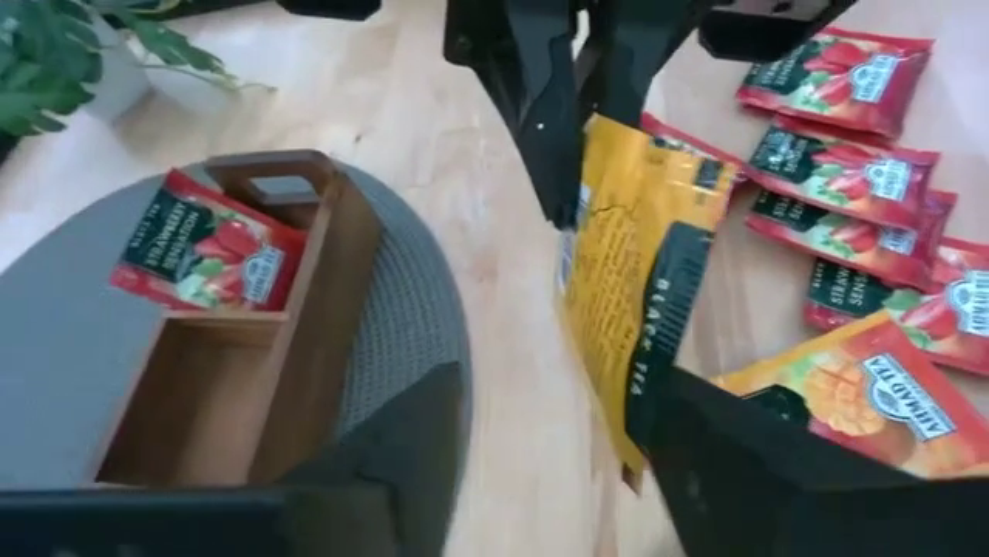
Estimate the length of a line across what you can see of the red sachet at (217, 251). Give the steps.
Physical size ≈ 6.3 cm
Endpoints: (186, 310), (243, 204)
Size in the image = sqrt((243 - 186)^2 + (310 - 204)^2) = 120 px
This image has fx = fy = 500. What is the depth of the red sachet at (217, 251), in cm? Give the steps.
Distance from the camera = focal length * physical size / size in the image = 500 * 6.3 / 120 = 26.2 cm
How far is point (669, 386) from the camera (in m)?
0.089
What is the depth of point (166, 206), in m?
0.242
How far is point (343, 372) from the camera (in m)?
0.254
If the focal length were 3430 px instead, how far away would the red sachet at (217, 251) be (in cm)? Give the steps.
Distance from the camera = focal length * physical size / size in the image = 3430 * 6.3 / 120 = 180.1 cm
